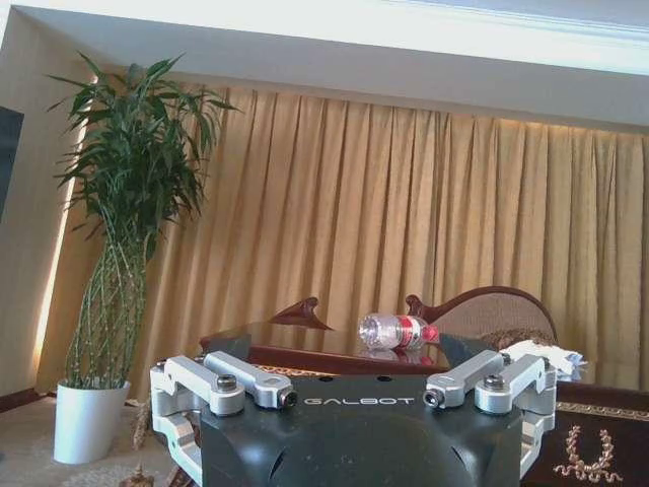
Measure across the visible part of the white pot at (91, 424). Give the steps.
Real size ~ 33.4 cm
Opposite edges: (89, 461), (93, 390)
Size in the image = sqrt((93 - 89)**2 + (461 - 390)**2) = 71 px
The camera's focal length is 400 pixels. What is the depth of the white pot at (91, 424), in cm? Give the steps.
Depth = focal length * real size / size in the image = 400 * 33.4 / 71 = 188.2 cm
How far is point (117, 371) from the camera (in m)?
2.103
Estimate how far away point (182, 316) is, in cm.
266.7
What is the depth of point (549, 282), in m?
2.751
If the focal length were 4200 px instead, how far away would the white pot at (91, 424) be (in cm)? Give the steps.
Depth = focal length * real size / size in the image = 4200 * 33.4 / 71 = 1975.8 cm
